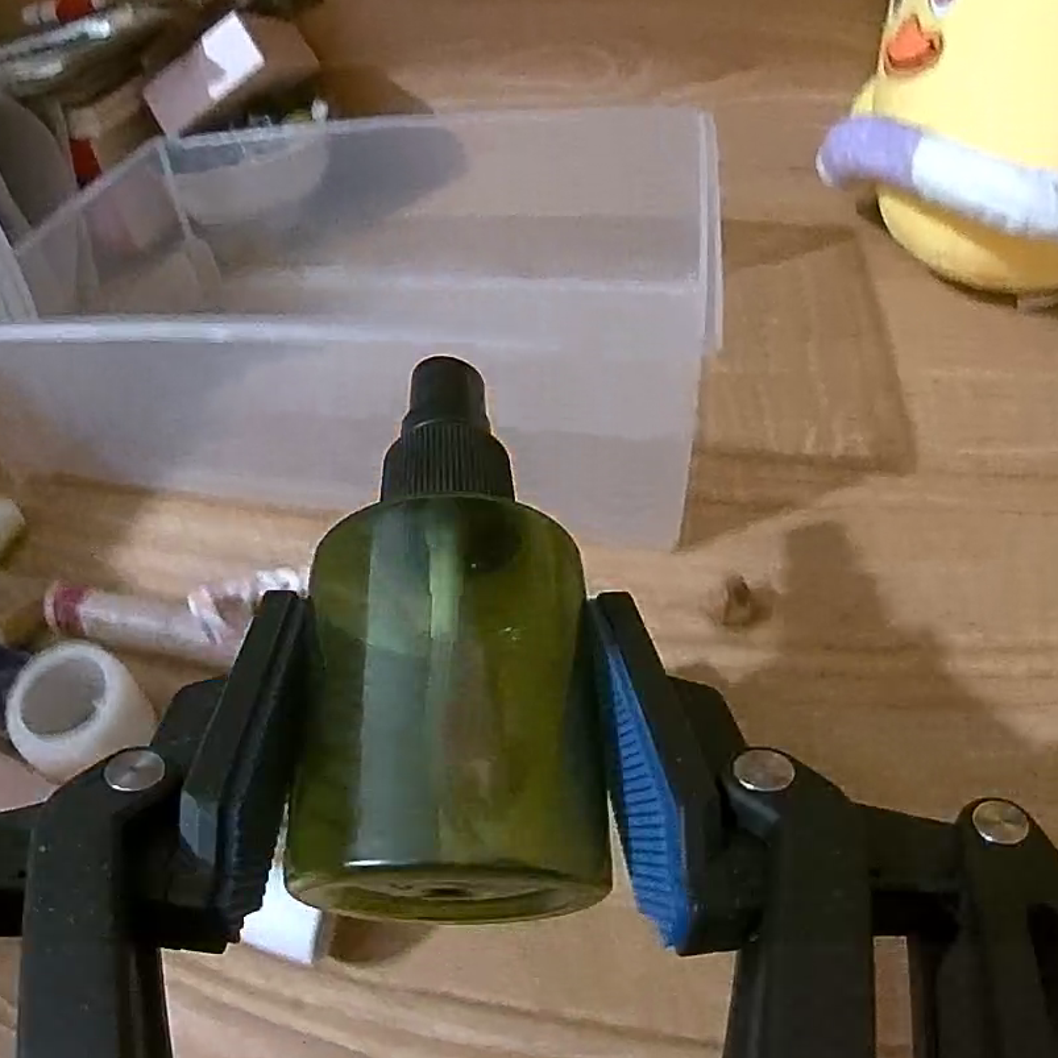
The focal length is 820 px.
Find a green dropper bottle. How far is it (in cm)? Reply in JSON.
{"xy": [451, 793], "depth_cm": 8.3}
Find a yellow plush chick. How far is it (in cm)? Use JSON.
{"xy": [1021, 44], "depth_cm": 20.9}
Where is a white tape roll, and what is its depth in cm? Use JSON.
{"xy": [77, 704], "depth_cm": 19.4}
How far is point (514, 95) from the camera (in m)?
0.43
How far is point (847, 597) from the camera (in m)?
0.20
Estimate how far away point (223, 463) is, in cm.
25.6
